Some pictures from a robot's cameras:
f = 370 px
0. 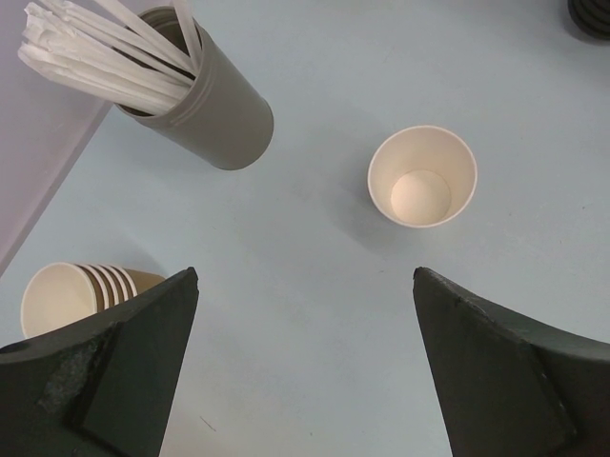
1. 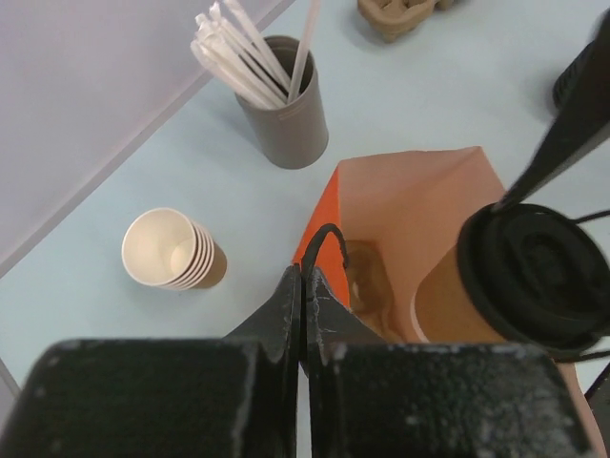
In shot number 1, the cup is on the left.
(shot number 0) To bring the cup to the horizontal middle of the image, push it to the left.
